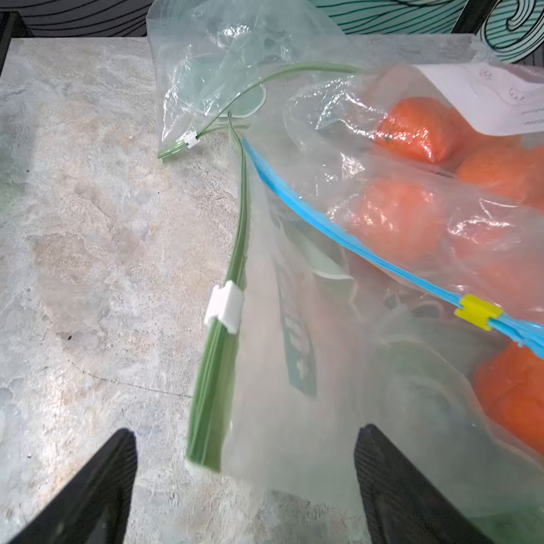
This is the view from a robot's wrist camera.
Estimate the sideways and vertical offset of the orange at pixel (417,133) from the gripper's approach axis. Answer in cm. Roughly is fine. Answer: right: 12 cm, up: 7 cm
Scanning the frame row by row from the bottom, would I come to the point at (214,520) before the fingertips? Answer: yes
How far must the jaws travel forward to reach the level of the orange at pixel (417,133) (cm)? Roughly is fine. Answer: about 17 cm
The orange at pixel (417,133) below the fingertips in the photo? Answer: no
